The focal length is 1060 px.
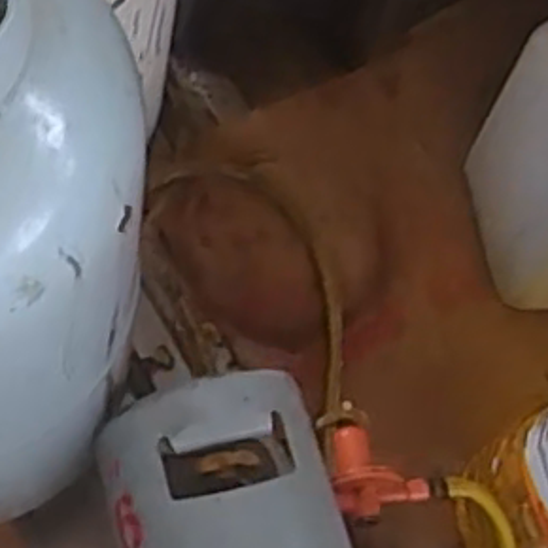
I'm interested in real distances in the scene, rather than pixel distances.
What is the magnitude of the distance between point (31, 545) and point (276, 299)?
35.7 cm

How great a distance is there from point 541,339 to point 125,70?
62.1cm

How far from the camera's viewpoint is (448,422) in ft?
3.57

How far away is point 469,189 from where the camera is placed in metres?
1.12

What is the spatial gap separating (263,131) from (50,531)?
1.661 ft

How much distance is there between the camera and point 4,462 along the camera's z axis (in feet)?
2.32

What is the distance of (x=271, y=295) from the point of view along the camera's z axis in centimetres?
111.6

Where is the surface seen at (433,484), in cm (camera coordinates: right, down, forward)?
(12.8, 17.1, 86.2)

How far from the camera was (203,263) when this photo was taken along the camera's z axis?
112.6 centimetres

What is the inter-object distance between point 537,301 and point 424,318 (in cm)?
11.2

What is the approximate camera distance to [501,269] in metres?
1.11

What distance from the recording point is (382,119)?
1.21 metres

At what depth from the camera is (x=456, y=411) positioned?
109.3cm

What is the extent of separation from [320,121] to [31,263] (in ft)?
2.30

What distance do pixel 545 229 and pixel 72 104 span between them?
0.56 metres

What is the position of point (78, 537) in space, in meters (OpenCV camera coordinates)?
(-0.186, 0.251, 0.979)

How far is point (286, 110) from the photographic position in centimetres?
122.3

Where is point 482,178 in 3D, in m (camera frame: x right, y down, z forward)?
(0.203, -0.092, 1.093)
